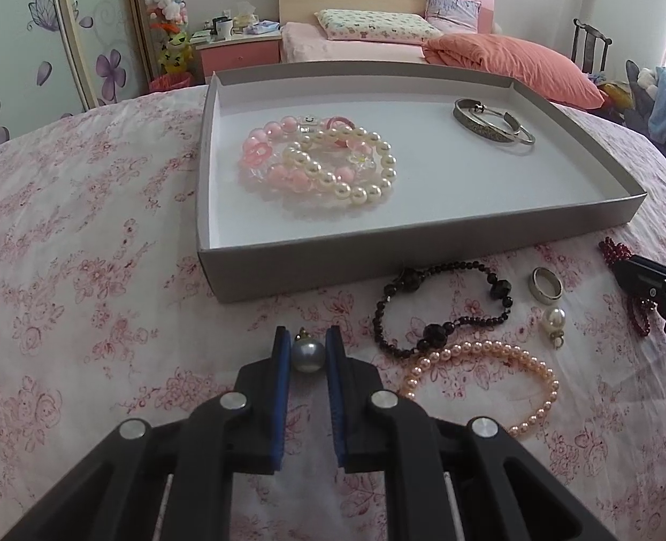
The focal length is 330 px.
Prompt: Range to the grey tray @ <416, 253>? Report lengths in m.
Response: ~0.14m

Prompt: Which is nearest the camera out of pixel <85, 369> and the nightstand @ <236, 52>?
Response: Pixel <85, 369>

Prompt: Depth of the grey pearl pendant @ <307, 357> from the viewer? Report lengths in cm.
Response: ~12cm

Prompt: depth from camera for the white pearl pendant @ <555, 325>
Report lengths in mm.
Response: ~131mm

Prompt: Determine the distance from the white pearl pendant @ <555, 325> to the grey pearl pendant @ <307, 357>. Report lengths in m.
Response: ~0.12m

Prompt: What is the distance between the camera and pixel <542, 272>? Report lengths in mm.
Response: ~156mm

